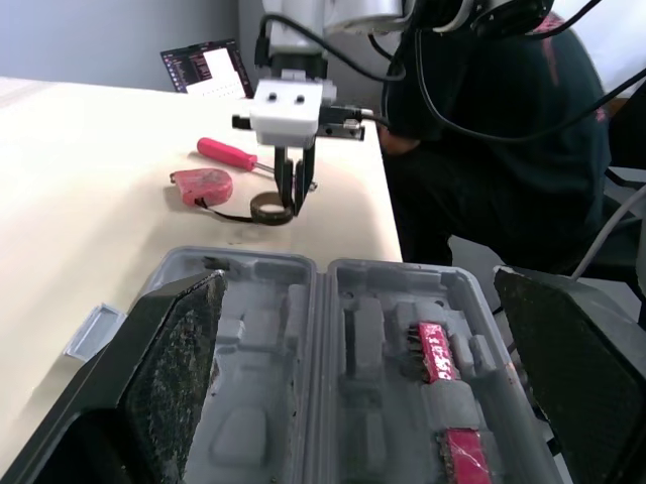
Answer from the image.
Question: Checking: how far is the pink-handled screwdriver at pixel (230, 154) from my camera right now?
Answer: It's 49cm away.

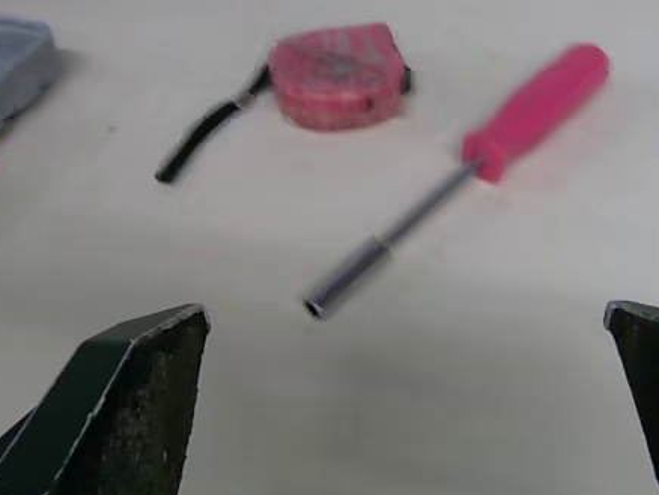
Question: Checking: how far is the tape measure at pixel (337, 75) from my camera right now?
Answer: It's 26cm away.

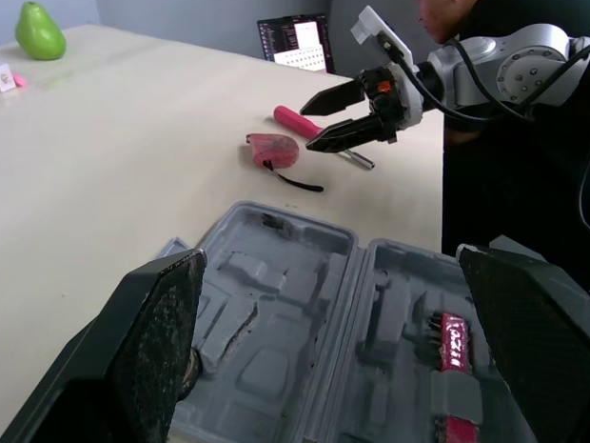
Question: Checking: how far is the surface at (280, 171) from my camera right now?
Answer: It's 43cm away.

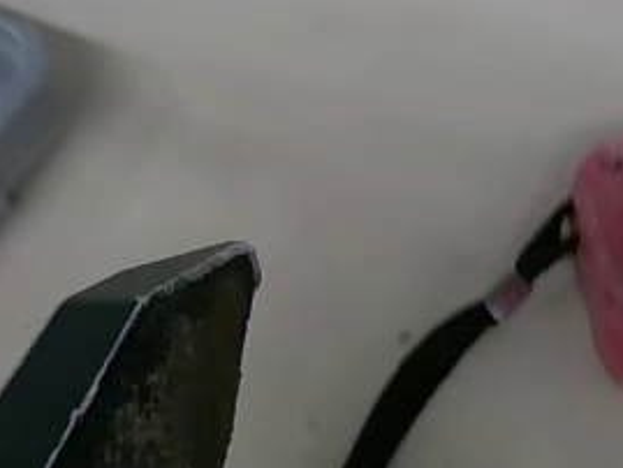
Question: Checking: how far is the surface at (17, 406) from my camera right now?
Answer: It's 7cm away.

